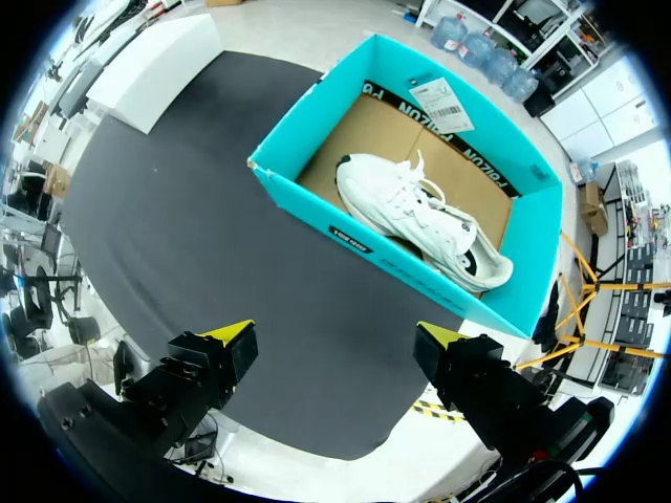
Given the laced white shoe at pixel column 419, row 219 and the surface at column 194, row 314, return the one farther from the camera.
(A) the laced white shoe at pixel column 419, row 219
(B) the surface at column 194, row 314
B
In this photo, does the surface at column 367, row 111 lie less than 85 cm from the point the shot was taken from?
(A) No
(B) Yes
B
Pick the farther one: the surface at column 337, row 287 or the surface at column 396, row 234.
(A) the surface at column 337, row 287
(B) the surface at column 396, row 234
A
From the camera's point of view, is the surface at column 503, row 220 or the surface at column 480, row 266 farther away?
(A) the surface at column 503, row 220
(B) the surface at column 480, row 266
A
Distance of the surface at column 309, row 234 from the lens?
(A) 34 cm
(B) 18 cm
A
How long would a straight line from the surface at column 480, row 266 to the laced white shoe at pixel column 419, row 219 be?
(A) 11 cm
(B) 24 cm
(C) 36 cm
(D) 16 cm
D
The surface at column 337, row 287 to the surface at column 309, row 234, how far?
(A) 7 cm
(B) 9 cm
B
